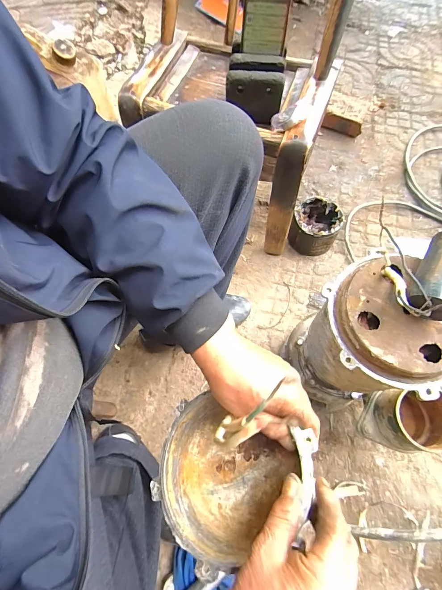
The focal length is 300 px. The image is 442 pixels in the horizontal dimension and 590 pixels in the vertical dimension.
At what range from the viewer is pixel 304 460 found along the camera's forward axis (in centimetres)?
28.7

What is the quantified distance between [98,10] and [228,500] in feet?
5.431

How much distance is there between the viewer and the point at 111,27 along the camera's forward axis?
1.137 m

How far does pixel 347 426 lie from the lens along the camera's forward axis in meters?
0.636

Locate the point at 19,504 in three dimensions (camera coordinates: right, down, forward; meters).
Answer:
(-0.150, 0.156, 0.222)

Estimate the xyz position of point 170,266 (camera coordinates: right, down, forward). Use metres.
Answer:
(-0.045, -0.026, 0.265)

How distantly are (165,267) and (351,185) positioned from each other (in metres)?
0.827

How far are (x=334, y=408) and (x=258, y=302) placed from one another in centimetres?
29.1

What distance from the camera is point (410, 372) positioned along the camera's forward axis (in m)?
0.309

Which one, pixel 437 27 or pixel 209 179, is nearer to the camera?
pixel 209 179

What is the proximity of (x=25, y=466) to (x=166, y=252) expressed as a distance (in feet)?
0.666

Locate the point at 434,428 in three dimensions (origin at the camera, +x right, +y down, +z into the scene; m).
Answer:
(0.365, 0.227, 0.509)

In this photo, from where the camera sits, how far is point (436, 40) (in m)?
1.151

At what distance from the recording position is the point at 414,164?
2.982 feet

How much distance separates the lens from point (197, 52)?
2.143 feet

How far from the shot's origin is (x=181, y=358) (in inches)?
27.52

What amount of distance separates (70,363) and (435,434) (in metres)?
0.574

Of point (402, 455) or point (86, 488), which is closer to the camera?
point (86, 488)

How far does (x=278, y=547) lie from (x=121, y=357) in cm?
53.5

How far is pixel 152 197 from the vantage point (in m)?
0.273

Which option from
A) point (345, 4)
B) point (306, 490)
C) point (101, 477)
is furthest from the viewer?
point (345, 4)

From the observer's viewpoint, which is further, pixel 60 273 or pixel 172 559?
pixel 172 559

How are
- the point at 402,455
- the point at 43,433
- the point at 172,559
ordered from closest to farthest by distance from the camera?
the point at 43,433, the point at 172,559, the point at 402,455
